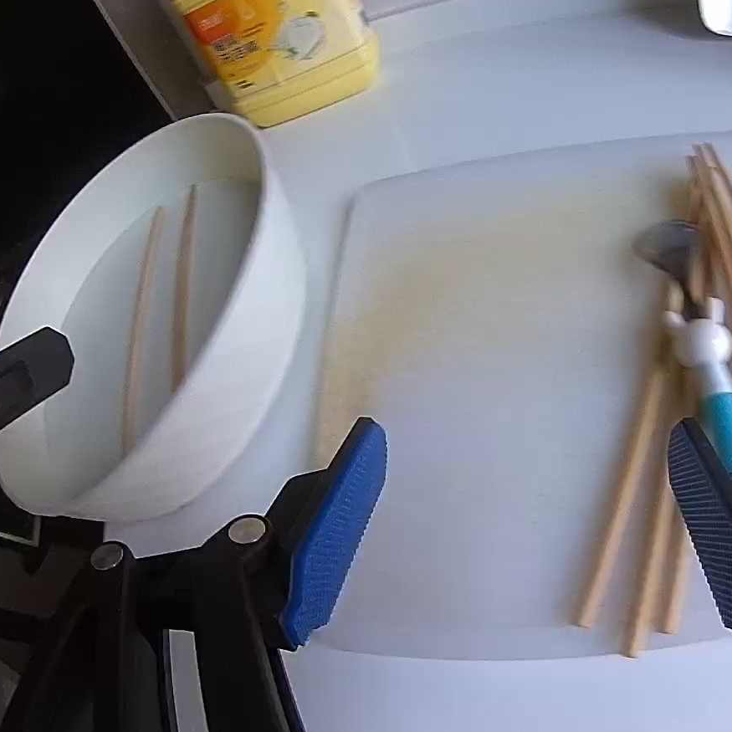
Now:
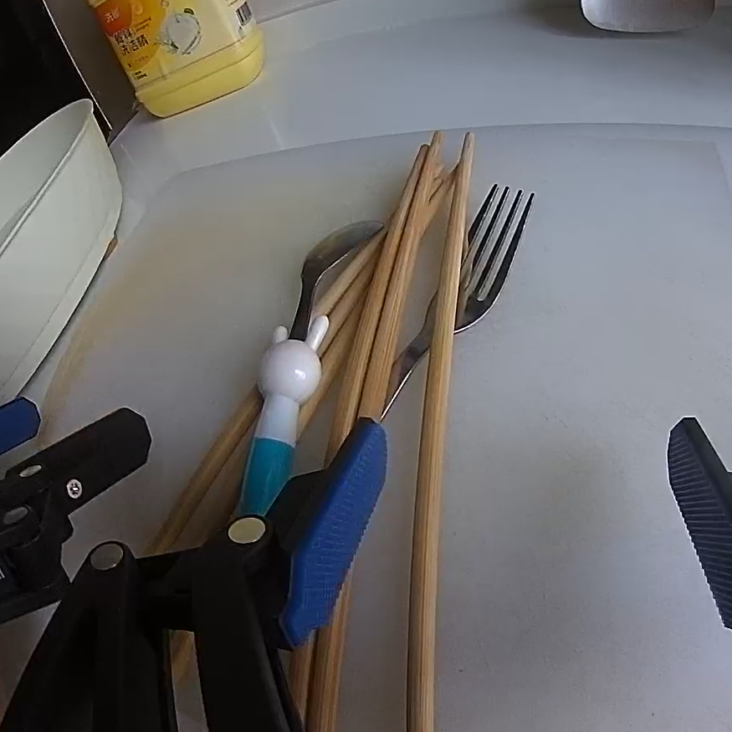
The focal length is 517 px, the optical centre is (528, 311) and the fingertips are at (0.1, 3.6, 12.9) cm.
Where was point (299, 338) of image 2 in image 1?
[703, 317]
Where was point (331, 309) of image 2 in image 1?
[708, 291]
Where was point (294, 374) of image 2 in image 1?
[719, 343]
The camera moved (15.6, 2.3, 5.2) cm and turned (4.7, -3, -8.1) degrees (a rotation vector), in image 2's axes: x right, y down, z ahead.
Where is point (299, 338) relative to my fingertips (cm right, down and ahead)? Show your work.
Same point in image 1: (703, 317)
Lens distortion: large, but it mostly cancels out here
Without the rotation = (703, 317) rotated by (-4.7, 3, 8.1) degrees = (729, 387)
Shift in x = 729 − 299 = 430 px
Pixels from centre = 729 − 528 = 201 px
Depth = (focal length × move right − pixels from centre × move ahead) ÷ shift = (517 × 15.6 − 201 × 5.2) ÷ 430 = (8065.2 − 1045.2) ÷ 430 = 7020 ÷ 430 = 16.3 cm
Right of the camera ≈ -7.8 cm
Down from the camera ≈ 0.9 cm
From the fingertips = (right, down, depth) − fingertips = (-7.8, 0.9, 16.3) − (0.1, 3.6, 12.9) = (-7.9, -2.7, 3.4) cm
Between the fingers? no
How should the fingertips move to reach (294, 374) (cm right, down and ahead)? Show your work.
Same point in image 1: (719, 343)
Lens distortion: too large to triangulate
Estimated depth ≈ 14.3 cm
Right of the camera ≈ -7.0 cm
Down from the camera ≈ 1.9 cm
From the fingertips = (right, down, depth) − fingertips = (-7.0, 1.9, 14.3) − (0.1, 3.6, 12.9) = (-7.1, -1.7, 1.4) cm
Between the fingers? no
